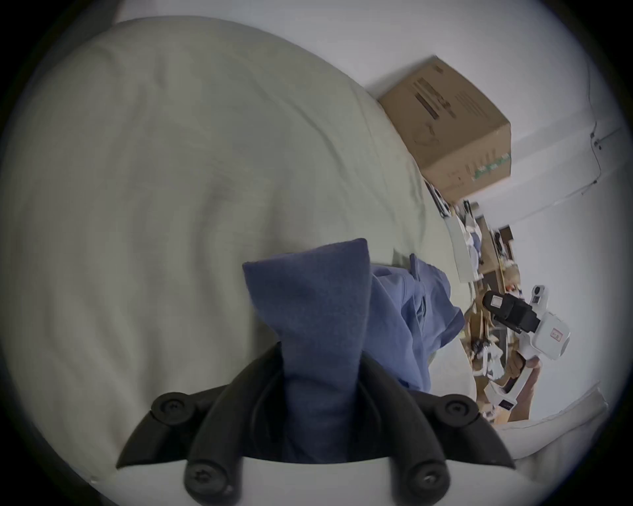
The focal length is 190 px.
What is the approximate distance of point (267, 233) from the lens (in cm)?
13.7

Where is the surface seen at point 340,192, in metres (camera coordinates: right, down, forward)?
(0.028, -0.072, 0.212)

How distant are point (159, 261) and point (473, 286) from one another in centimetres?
120.2

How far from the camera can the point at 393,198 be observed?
1.037 ft

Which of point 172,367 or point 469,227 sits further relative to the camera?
point 469,227

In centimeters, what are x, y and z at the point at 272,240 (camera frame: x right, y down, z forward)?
(-3.3, -1.0, 13.8)

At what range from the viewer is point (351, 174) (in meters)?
0.243

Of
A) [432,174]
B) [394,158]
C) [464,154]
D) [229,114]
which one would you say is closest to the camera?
[229,114]

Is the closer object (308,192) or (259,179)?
(259,179)

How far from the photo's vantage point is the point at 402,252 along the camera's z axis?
27.2cm

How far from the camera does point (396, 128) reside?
29.93 inches

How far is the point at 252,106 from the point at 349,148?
16.7 cm

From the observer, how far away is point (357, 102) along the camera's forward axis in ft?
1.458

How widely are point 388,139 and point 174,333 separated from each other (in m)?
0.633

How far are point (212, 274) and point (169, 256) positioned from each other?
0.097 ft

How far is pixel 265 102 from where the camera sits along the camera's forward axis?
182mm

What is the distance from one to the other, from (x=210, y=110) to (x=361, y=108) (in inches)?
19.04

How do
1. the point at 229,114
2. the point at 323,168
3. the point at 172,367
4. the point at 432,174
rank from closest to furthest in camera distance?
the point at 172,367
the point at 229,114
the point at 323,168
the point at 432,174

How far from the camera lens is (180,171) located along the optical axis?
0.104 meters

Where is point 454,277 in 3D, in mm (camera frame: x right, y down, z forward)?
(447, 76, 503)

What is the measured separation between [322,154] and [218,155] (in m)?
0.134

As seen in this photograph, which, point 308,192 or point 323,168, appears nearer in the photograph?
point 308,192

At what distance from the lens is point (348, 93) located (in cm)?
43.9
